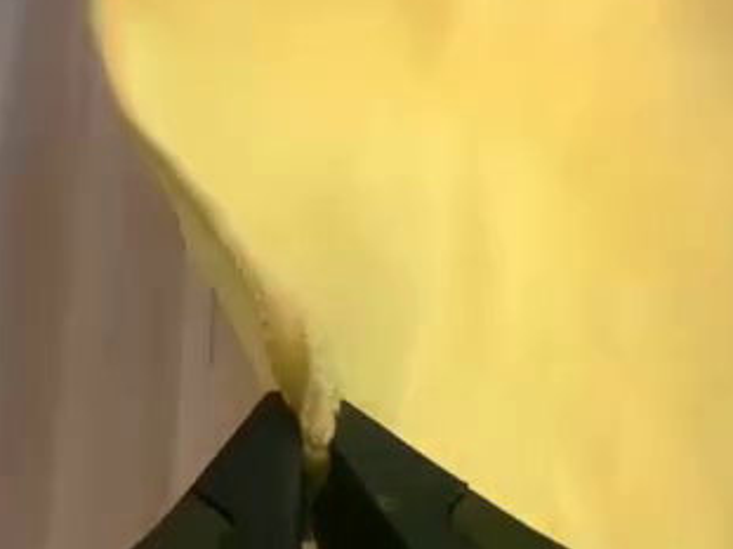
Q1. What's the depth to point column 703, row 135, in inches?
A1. 13.0 in

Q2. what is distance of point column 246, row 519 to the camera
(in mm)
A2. 67 mm

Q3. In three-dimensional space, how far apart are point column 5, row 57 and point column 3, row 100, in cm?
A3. 2.1 cm

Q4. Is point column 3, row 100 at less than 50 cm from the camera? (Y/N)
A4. Y

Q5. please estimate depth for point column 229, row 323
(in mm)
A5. 293 mm

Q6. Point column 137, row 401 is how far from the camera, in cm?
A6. 28.1 cm

